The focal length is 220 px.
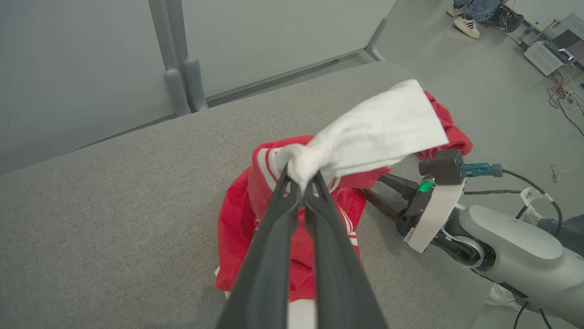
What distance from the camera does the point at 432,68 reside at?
1.413 m

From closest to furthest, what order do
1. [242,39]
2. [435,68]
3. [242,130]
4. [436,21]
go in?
[242,130]
[242,39]
[435,68]
[436,21]

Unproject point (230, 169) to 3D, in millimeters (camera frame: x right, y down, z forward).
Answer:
(-83, 16, 302)

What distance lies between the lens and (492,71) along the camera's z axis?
165.4cm

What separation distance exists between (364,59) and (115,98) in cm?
108.0

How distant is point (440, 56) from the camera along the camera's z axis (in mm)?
1528

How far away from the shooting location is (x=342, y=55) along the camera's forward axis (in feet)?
3.362

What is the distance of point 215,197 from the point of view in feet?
0.913

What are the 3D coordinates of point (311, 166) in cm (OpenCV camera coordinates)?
(0.9, 0.4, 9.6)

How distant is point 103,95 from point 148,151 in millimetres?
314

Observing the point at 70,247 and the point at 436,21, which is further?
the point at 436,21

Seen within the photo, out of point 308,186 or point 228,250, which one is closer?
point 308,186

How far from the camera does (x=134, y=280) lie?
0.709ft

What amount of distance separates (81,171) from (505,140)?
1808mm

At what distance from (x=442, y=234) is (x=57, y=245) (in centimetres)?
41.4

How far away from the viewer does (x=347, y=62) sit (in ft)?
3.589

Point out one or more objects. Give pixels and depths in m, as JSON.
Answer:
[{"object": "smooth grey floor", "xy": [479, 100], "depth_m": 1.384}]

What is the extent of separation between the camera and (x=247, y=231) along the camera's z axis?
0.244 metres
